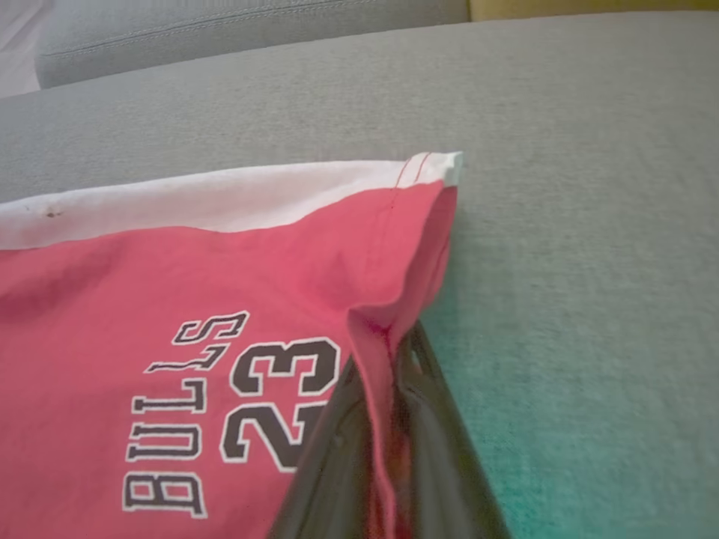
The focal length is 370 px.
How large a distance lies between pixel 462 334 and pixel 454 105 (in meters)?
0.144

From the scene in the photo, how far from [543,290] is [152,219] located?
16.7 centimetres

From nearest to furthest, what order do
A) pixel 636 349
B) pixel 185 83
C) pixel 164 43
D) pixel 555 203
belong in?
1. pixel 636 349
2. pixel 555 203
3. pixel 185 83
4. pixel 164 43

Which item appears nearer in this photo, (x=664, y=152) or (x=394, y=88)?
(x=664, y=152)

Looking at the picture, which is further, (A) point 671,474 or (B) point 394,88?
(B) point 394,88

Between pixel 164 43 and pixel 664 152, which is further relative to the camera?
pixel 164 43

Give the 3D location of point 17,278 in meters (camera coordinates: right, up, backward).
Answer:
(-0.139, -0.004, -0.156)

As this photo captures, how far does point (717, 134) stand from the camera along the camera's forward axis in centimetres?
17.7

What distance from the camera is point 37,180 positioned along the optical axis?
9.71 inches

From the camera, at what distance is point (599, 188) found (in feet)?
0.550

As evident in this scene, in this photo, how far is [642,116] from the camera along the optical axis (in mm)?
192

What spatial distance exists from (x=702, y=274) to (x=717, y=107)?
0.396 ft

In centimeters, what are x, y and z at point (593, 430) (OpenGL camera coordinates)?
(7.9, -5.4, -11.5)

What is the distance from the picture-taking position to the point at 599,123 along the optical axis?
19.2 cm

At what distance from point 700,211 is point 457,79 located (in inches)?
6.01

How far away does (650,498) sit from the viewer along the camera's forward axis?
10.2 cm

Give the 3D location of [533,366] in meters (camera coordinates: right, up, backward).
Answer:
(0.064, -0.036, -0.129)

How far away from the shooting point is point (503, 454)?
0.117 m

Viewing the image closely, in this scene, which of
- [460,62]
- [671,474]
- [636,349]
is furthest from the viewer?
[460,62]

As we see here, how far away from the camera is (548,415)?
120 millimetres

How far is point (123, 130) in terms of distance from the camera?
263mm

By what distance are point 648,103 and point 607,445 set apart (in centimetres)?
19.1

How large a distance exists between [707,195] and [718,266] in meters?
0.040
